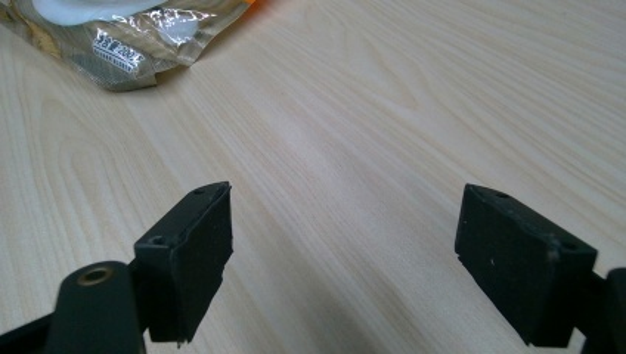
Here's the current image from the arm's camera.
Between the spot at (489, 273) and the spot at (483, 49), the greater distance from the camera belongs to the spot at (483, 49).
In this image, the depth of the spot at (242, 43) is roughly 21.9 centimetres.
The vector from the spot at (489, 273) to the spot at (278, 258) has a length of 8.5 centimetres.
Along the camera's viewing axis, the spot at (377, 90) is 19.2 centimetres out.
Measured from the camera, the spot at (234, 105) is 18.9 centimetres away.
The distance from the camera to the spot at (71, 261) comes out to 14.3 centimetres.
